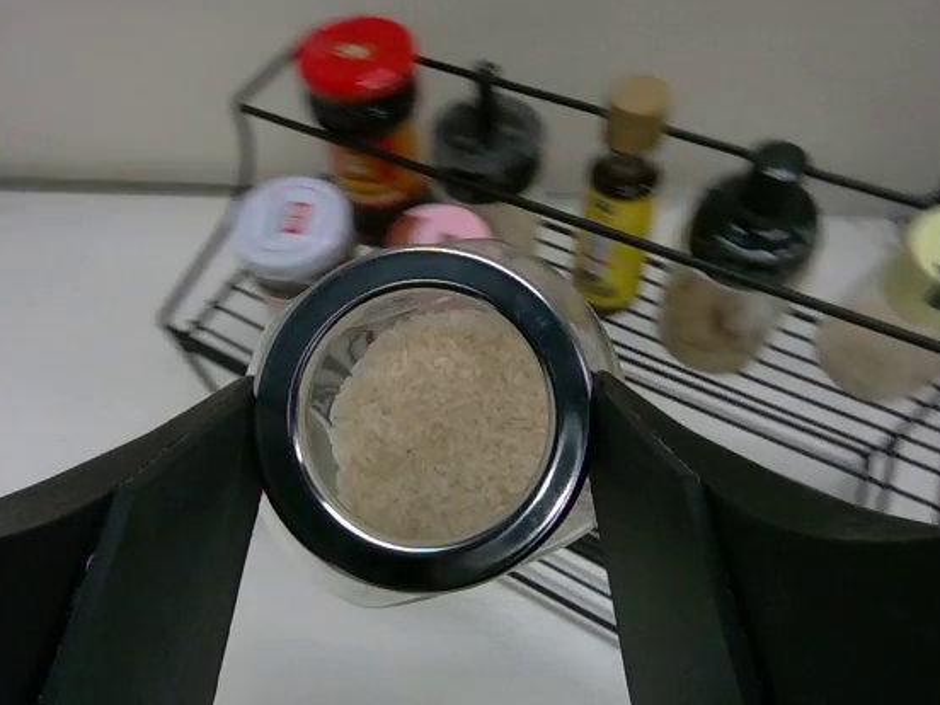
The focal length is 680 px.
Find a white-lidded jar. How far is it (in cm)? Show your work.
Pixel: (295, 220)
Edge pixels: (242, 264), (343, 195)
Size in the image = sqrt((343 - 242)^2 + (264 - 195)^2) = 122 px
Actual size: about 6.2 cm
Distance = focal length * actual size / size in the image = 680 * 6.2 / 122 = 34.6 cm
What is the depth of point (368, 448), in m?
0.134
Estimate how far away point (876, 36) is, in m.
0.512
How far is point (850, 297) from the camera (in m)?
0.336
